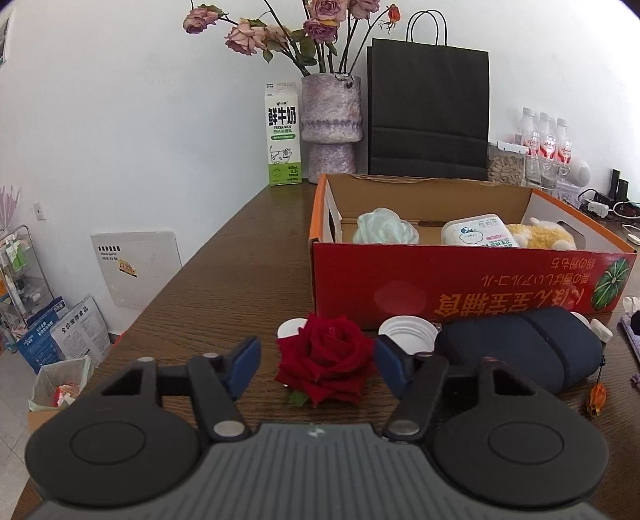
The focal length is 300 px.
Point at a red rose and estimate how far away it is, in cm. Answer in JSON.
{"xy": [325, 362], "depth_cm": 15.2}
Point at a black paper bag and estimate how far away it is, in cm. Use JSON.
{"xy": [427, 93], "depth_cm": 50.3}
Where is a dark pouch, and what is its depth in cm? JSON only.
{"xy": [550, 345], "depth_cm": 14.0}
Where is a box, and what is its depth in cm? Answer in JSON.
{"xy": [367, 284], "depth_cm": 19.3}
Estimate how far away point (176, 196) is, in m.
0.79
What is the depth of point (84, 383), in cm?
60.3
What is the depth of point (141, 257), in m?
0.91
